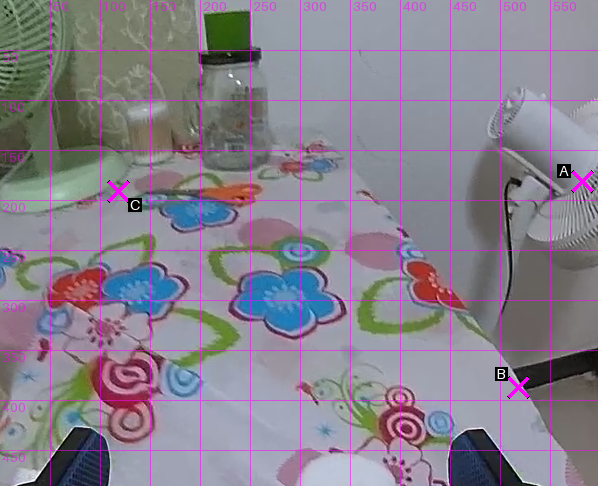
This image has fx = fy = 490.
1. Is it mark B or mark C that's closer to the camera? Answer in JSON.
{"answer": "mark B"}
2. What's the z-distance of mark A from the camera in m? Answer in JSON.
{"answer_m": 0.61}
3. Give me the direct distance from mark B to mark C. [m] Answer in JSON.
{"answer_m": 0.45}
